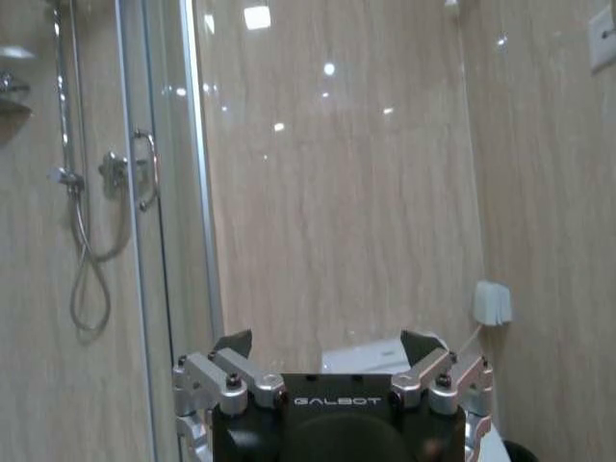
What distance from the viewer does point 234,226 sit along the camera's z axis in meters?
1.216

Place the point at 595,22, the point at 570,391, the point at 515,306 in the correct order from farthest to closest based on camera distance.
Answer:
the point at 515,306 → the point at 570,391 → the point at 595,22

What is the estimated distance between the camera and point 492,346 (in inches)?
46.63

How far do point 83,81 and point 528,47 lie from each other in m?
1.567

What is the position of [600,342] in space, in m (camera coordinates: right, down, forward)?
(0.706, 0.194, 0.757)

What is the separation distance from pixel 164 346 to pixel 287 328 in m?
0.485

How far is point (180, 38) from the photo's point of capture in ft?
3.968

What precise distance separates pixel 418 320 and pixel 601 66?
773 millimetres

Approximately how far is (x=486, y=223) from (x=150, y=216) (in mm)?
1152

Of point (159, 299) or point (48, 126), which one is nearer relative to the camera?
point (159, 299)

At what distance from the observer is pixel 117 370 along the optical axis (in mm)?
1169

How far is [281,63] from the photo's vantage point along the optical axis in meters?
1.248

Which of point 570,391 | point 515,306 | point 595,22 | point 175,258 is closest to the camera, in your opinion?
point 595,22

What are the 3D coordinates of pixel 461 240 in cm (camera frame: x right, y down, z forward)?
(59.3, 1.2, 122.5)

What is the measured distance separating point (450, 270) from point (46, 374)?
1569mm

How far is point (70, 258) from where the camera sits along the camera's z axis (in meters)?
1.184

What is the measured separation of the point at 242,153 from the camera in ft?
4.030

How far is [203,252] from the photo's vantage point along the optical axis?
3.923ft

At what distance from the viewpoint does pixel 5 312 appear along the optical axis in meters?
1.167

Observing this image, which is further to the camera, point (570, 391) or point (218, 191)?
point (218, 191)

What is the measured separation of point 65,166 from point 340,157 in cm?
106.5

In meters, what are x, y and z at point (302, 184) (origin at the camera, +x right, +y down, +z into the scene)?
(-0.033, -0.153, 1.229)
